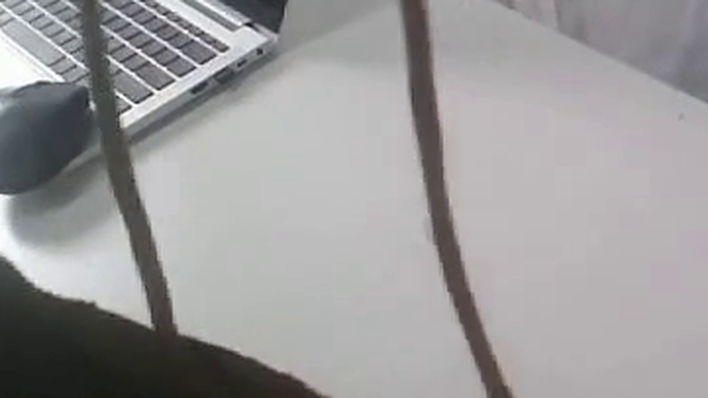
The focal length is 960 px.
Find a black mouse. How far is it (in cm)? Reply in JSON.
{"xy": [28, 130], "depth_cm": 63.8}
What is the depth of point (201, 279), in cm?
56.8
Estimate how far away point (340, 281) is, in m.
0.553
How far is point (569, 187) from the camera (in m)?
0.581
